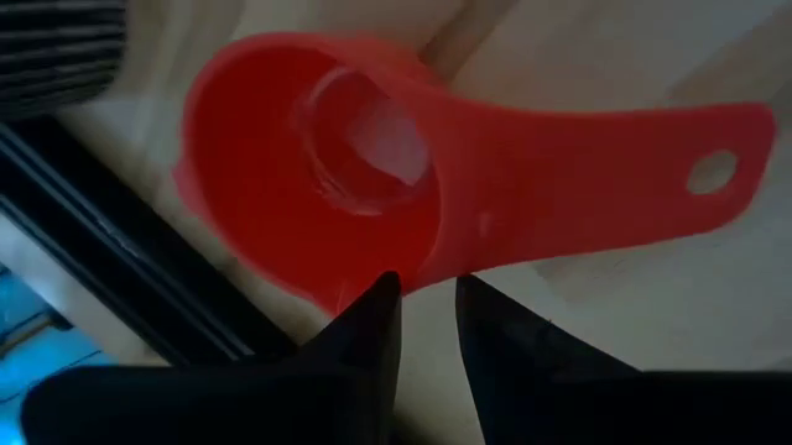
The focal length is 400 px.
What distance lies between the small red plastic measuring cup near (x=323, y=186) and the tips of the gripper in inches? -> About 2.4 in
